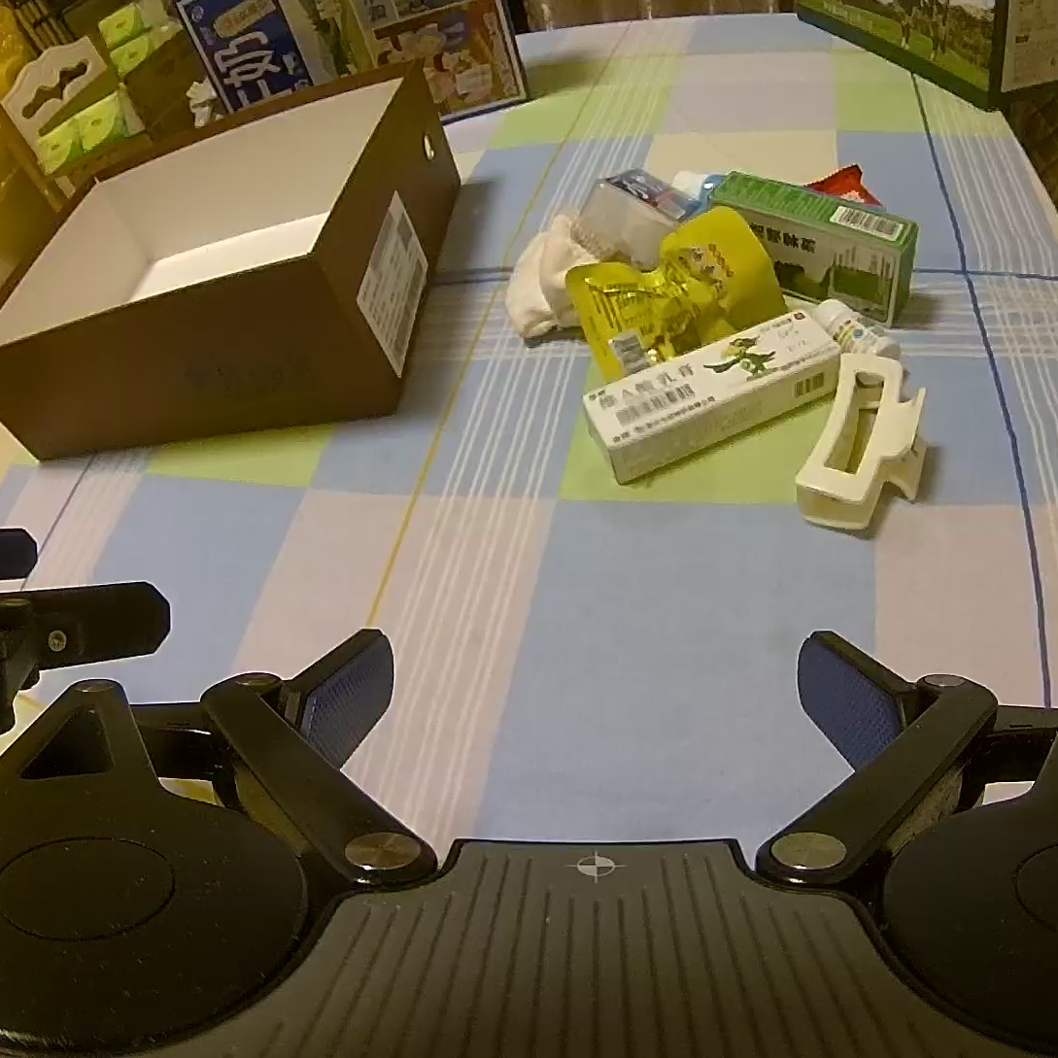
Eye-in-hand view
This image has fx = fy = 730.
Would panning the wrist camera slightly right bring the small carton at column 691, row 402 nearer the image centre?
Yes
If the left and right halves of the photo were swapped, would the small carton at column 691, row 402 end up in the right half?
No
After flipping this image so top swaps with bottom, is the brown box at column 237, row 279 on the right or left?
Left
